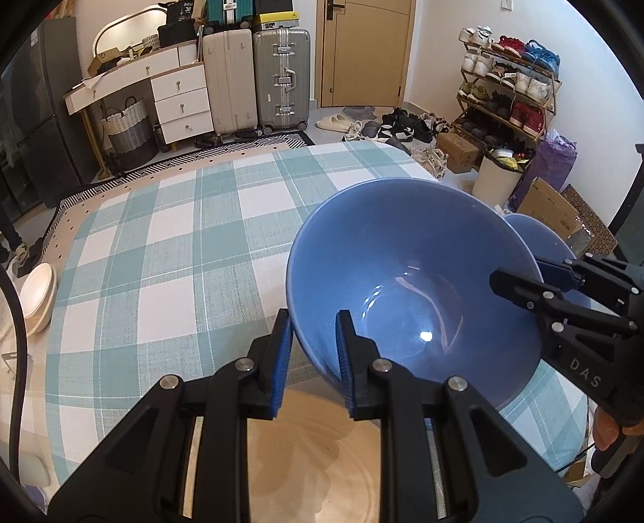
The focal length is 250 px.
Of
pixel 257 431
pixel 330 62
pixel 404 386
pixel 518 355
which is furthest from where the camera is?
pixel 330 62

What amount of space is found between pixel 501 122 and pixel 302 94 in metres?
1.556

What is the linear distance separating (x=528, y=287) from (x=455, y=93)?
2.630 meters

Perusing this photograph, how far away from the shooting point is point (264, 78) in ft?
4.773

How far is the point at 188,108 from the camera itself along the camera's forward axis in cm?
142.2

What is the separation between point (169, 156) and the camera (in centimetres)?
165.7

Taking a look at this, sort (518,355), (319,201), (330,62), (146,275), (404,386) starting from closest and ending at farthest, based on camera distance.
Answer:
(404,386)
(518,355)
(146,275)
(319,201)
(330,62)

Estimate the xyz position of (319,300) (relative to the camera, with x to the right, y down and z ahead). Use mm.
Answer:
(-2, 28, 182)

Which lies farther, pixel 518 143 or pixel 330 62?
pixel 330 62

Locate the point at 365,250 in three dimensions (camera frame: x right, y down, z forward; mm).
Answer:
(40, -10, 227)

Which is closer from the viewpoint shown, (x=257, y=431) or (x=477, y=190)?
(x=257, y=431)

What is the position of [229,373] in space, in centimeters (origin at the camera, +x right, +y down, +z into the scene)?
(-3.3, 4.1, 8.1)

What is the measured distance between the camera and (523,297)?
14.9cm

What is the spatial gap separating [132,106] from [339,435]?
2.222 meters

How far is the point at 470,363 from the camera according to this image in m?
0.174

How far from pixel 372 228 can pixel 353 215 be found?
1.01 inches

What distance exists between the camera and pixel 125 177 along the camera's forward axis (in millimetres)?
1473

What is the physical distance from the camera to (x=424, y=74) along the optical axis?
6.805ft

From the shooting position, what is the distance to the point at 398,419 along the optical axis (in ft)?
0.205

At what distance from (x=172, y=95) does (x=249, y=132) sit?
70.8 centimetres

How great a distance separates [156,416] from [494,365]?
21.8cm

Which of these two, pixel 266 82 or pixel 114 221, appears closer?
pixel 114 221

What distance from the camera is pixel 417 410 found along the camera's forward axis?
0.065 m
